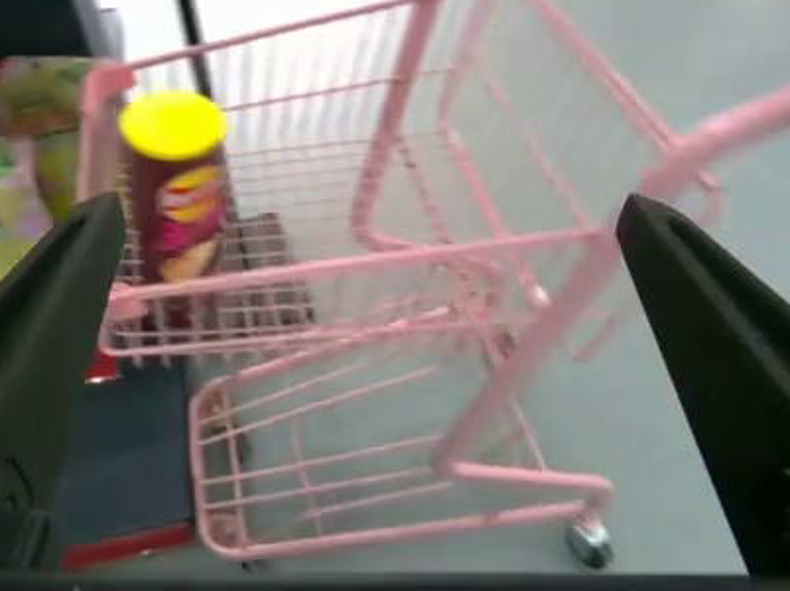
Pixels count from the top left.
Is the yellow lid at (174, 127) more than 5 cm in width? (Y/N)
Y.

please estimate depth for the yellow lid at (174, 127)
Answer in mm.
Around 436 mm.

